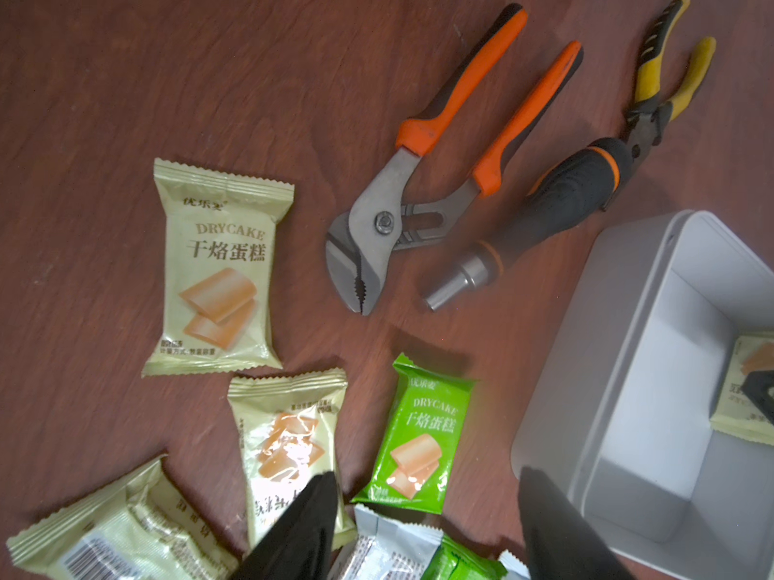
Q1. To move the pale yellow packet at x=226, y=212 to the centre of the picture, should it be slid right or left?
A1. right

Q2. Within the frame, could more equal-width items be lined up side by side to the right of the pale yellow packet at x=226, y=212 than to its left?
A2. yes

Q3. If the image were rotated by four quarter turns, would the box at x=684, y=494 sit on the right or left?
A3. right

